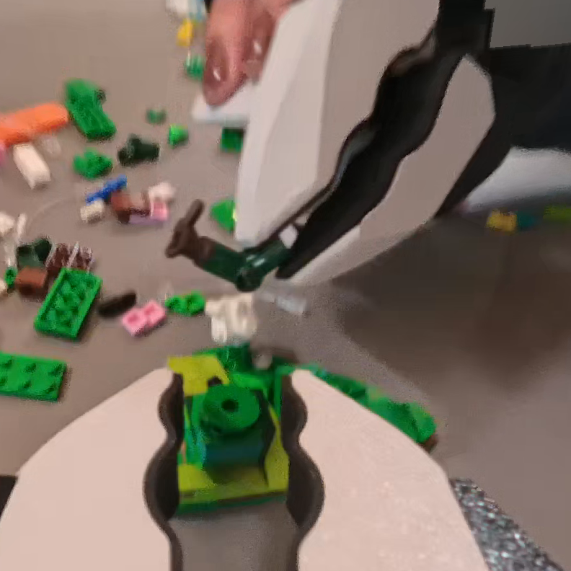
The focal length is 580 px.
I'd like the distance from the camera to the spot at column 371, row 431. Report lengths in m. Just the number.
0.105
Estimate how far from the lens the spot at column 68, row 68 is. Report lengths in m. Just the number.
0.358
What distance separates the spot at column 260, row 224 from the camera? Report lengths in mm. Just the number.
143
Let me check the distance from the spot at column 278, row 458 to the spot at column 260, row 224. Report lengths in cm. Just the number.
7.5
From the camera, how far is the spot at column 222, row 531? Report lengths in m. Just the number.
0.164
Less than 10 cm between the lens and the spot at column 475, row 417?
No.
